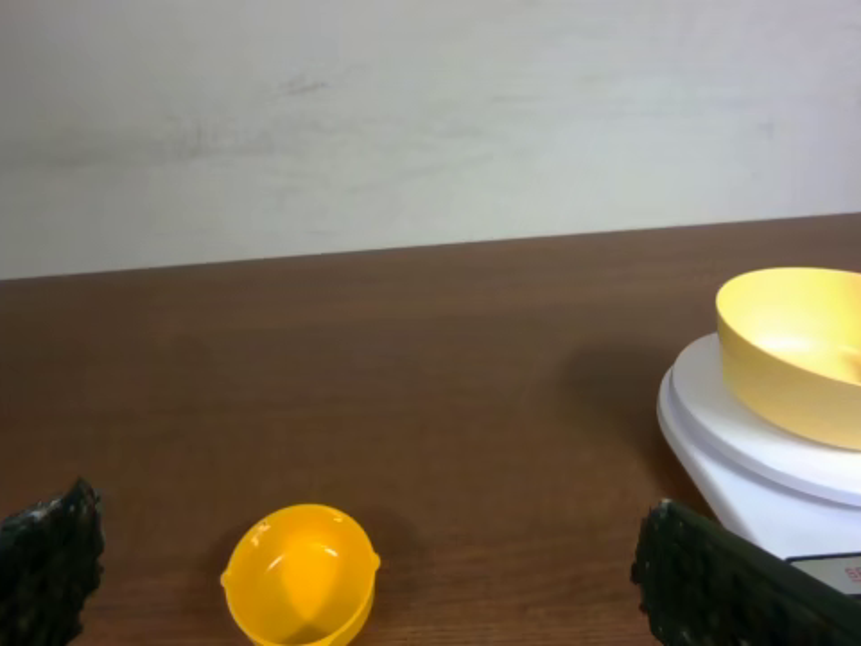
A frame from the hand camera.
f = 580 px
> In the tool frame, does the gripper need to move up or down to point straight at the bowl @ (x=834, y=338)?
down
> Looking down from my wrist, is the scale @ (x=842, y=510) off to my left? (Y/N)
N
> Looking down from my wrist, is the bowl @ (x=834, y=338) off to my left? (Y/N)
N
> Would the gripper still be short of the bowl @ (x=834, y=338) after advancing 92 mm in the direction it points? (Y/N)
Y
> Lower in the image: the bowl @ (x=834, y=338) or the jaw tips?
the jaw tips
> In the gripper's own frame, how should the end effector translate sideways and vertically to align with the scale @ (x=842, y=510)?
213 mm right, 121 mm down
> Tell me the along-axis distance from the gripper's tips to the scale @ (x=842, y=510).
approximately 130 mm
